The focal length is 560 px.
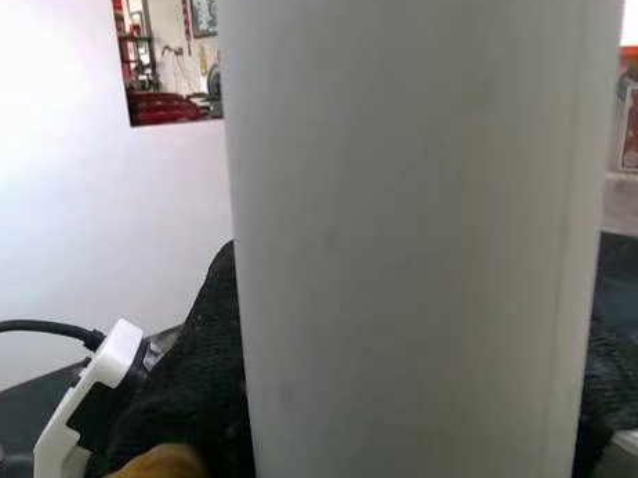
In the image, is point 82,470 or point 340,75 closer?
point 340,75

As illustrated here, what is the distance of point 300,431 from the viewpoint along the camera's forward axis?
5.9 cm

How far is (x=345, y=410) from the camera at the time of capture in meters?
0.059

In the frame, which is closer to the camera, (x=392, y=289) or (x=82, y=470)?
(x=392, y=289)

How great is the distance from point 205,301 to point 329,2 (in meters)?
0.047

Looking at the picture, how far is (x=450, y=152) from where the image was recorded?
2.11 inches

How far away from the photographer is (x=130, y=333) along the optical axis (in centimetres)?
23.4

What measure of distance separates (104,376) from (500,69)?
0.675ft

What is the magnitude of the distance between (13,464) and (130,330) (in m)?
0.067

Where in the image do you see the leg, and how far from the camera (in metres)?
(419, 234), 0.056 metres

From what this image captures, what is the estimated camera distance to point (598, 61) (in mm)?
54

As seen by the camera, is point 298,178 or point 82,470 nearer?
point 298,178

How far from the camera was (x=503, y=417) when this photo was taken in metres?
0.059

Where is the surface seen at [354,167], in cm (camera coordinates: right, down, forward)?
(0.4, -0.7, 5.5)

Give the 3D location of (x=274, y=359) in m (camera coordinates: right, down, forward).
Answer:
(-0.005, 0.013, 0.061)

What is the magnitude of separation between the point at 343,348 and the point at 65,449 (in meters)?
0.203

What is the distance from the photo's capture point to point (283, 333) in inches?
2.42

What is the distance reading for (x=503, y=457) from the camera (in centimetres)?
5.9
